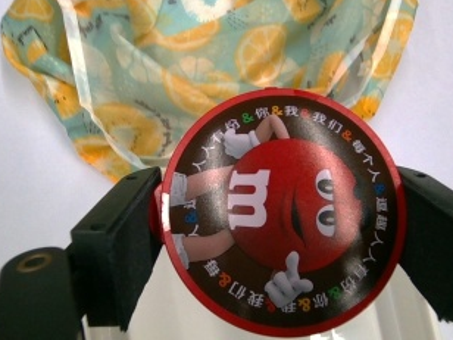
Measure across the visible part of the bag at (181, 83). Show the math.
True size ≈ 23.6 cm
Edges: (33, 83), (387, 83)
Size in the image = 387 - 33 = 354 px
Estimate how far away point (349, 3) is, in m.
0.206
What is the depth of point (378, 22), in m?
0.230
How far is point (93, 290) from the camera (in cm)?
6.6
